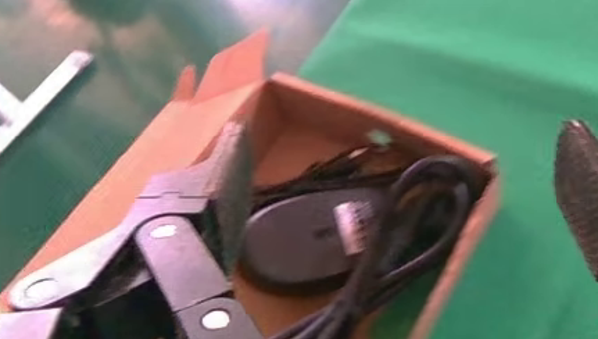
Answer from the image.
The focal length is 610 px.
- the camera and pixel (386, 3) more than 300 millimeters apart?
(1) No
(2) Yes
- (2)
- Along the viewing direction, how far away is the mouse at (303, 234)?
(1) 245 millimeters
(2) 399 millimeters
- (2)
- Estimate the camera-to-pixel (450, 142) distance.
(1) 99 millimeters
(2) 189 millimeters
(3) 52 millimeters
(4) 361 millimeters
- (4)
